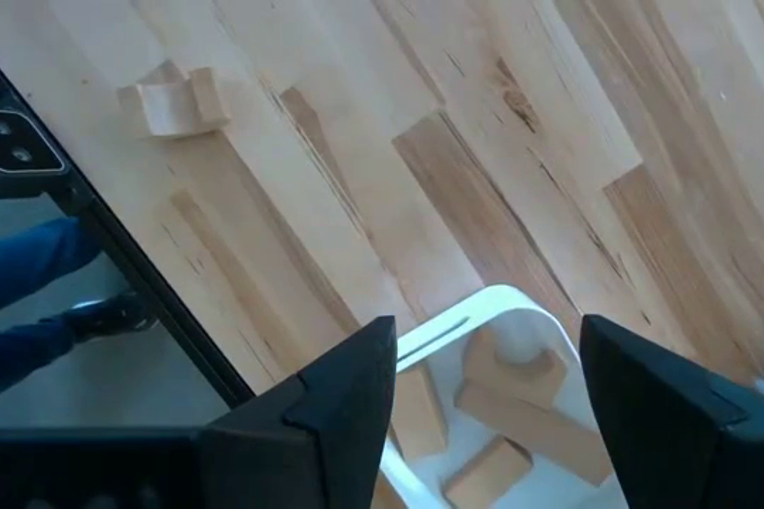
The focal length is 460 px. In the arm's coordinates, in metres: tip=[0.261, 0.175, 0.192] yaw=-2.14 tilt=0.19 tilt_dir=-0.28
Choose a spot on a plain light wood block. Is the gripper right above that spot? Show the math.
Plain light wood block: at (531, 381)
Where the gripper would land: (482, 229)
Offset right in the image ≈ 0.033 m
Offset up in the image ≈ -0.096 m
Image right, in the arm's axes = (cos(yaw), sin(yaw)) = (cos(-2.14), sin(-2.14)) = (-0.539, -0.842)
Image up, in the arm's axes = (-sin(yaw), cos(yaw)) = (0.842, -0.539)
Move = offset right × image right + offset up × image up = 0.033 × (-0.539, -0.842) + (-0.096) × (0.842, -0.539) = (-0.099, 0.024) m
Goal = tip + move = (0.261, 0.175) + (-0.099, 0.024) = (0.162, 0.199) m
Length of the move = √((-0.099)² + 0.024²) = 0.102 m
Lined up (within 0.02 m)? 0.102 ≥ 0.02, so no
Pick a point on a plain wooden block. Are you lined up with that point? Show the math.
Plain wooden block: at (552, 437)
Where the gripper would land: (482, 229)
Offset right in the image ≈ 0.050 m
Offset up in the image ≈ -0.144 m
Image right, in the arm's axes = (cos(yaw), sin(yaw)) = (cos(-2.14), sin(-2.14)) = (-0.539, -0.842)
Image up, in the arm's axes = (-sin(yaw), cos(yaw)) = (0.842, -0.539)
Move = offset right × image right + offset up × image up = 0.050 × (-0.539, -0.842) + (-0.144) × (0.842, -0.539) = (-0.148, 0.036) m
Goal = tip + move = (0.261, 0.175) + (-0.148, 0.036) = (0.113, 0.211) m
Length of the move = √((-0.148)² + 0.036²) = 0.152 m
Lined up (within 0.02 m)? 0.152 ≥ 0.02, so no
